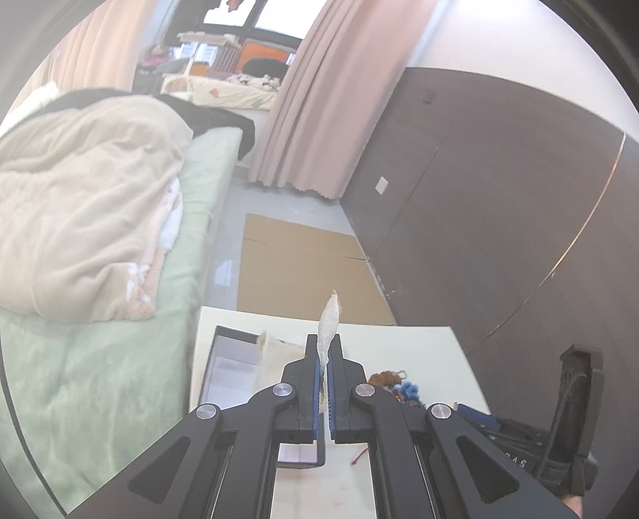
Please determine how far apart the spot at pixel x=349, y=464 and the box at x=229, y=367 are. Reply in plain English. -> Around 0.17 m.
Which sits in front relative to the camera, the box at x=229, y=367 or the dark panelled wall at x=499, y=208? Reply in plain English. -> Should be the box.
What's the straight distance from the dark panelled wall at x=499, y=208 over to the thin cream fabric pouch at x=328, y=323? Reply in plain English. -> roughly 0.82 m
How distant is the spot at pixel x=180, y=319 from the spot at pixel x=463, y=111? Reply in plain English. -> I'd say 1.22 m.
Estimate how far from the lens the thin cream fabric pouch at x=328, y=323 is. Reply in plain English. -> That's 0.13 m.
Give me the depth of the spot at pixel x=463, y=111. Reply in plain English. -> 0.76 m, roughly.
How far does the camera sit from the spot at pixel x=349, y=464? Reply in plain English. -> Estimated at 0.20 m.
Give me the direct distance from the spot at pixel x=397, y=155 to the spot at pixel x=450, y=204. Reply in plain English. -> 0.52 m or so.
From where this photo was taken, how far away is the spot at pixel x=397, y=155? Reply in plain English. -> Its depth is about 1.19 m.
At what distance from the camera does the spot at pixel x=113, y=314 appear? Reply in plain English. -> Its depth is about 0.20 m.
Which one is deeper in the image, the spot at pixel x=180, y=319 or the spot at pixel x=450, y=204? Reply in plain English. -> The spot at pixel x=450, y=204, it's more distant.
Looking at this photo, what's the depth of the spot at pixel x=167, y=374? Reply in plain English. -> 0.21 m, roughly.
